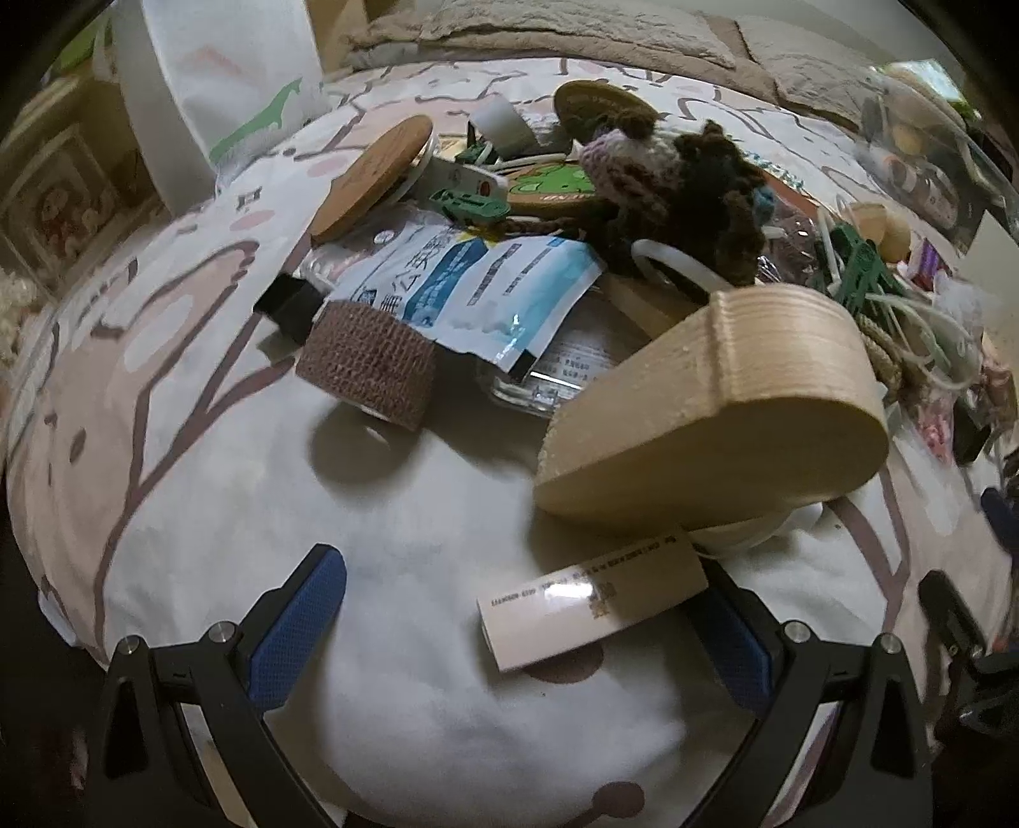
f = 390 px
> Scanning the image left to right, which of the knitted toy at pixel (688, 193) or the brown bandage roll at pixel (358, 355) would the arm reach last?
The knitted toy.
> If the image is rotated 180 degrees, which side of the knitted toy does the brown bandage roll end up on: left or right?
Right.
